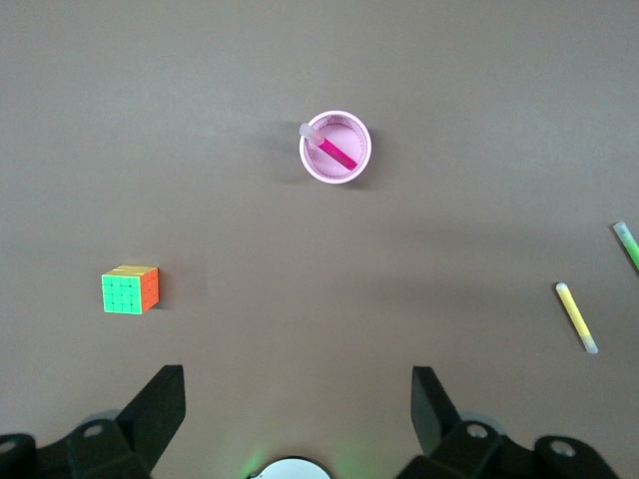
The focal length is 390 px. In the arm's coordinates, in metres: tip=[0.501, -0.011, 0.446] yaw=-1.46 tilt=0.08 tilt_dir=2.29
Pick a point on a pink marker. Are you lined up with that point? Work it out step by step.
Pink marker: pixel (307, 130)
Going straight down, the gripper lands at: (334, 245)
Offset right in the picture ≈ -0.027 m
Offset up in the picture ≈ 0.159 m
Picture right, in the arm's axes = (cos(yaw), sin(yaw)) = (cos(-1.46), sin(-1.46)) = (0.111, -0.994)
Picture up, in the arm's axes = (-sin(yaw), cos(yaw)) = (0.994, 0.111)
Move = offset right × picture right + offset up × picture up = -0.027 × (0.111, -0.994) + 0.159 × (0.994, 0.111) = (0.155, 0.044) m
Goal = tip + move = (0.501, -0.011) + (0.155, 0.044) = (0.656, 0.033) m
Length of the move = √(0.155² + 0.044²) = 0.161 m
Lined up (within 0.02 m)? 0.161 ≥ 0.02, so no
